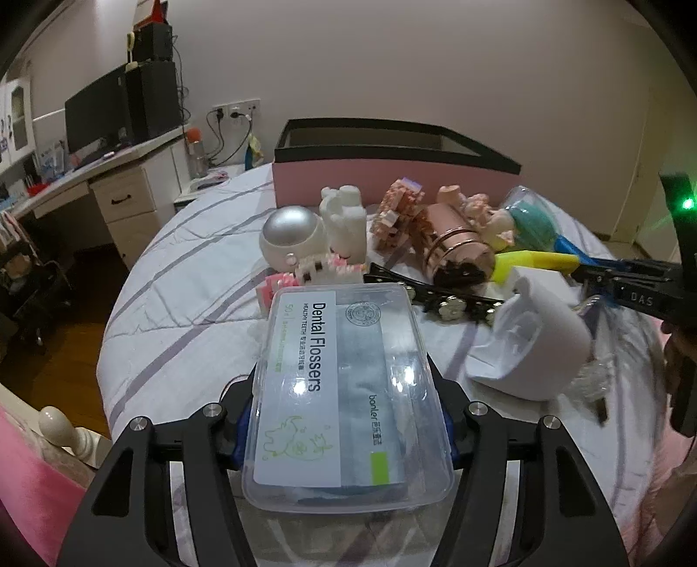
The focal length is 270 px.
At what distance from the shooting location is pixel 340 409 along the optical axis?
0.077m

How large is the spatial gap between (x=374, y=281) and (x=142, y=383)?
143 millimetres

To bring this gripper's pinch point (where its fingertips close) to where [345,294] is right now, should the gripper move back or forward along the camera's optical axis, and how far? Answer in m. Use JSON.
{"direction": "back", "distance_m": 0.018}

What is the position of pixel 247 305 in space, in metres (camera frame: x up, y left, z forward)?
(-0.011, 0.055, 0.149)

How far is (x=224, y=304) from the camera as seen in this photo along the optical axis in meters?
0.149

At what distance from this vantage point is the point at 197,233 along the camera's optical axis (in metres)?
0.210

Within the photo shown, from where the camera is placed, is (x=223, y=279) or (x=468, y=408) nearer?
(x=468, y=408)

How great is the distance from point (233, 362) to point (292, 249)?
0.070 metres

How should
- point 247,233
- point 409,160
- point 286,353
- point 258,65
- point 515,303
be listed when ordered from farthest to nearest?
point 258,65
point 409,160
point 247,233
point 515,303
point 286,353

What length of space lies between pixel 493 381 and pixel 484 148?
0.341m

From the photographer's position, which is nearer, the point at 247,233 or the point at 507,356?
the point at 507,356

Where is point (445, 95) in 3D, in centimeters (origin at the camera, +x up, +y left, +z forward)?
(102.9, -55.5, 109.1)

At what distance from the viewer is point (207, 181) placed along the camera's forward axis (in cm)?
100.9

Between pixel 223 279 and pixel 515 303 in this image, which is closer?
pixel 515 303

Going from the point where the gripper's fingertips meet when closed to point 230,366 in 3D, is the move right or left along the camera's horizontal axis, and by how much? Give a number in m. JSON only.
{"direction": "left", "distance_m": 0.054}

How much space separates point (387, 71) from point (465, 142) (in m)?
1.064

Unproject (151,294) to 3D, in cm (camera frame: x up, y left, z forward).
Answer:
(-0.5, 13.3, 15.3)

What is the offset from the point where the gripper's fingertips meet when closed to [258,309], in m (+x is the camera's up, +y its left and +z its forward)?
(0.022, 0.047, 0.017)

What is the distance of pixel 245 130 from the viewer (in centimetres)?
111.5

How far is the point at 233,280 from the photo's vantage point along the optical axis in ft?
0.542

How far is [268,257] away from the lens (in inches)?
6.13

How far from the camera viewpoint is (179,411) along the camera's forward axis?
3.82 inches

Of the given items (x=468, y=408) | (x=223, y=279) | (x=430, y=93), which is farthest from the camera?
(x=430, y=93)

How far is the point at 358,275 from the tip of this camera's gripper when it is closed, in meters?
0.041

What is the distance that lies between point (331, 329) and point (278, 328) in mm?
22

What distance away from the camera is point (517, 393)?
10.0cm

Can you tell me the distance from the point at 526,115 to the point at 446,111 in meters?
0.612
